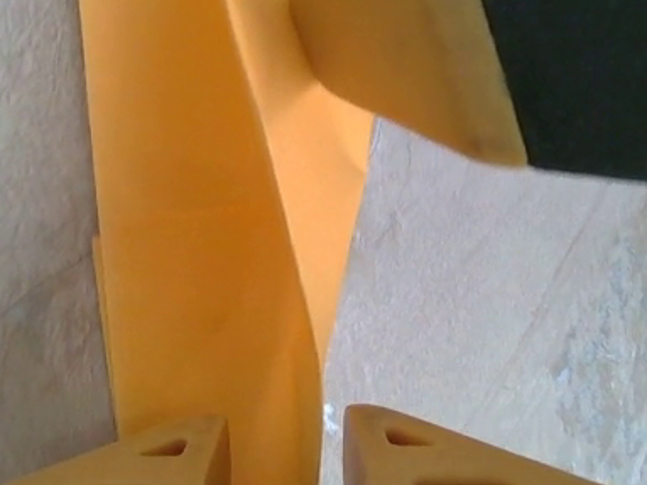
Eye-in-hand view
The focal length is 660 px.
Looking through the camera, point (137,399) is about 9 cm away.
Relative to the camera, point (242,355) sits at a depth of 10 cm.
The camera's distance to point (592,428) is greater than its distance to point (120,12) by 11 cm.
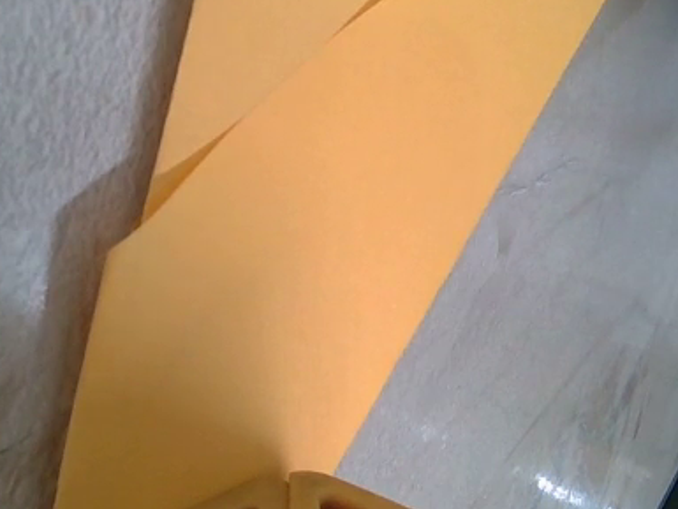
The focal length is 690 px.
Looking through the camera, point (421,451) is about 12 cm away.
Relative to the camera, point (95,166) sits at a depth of 6 cm.
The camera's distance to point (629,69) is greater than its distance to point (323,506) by 7 cm.
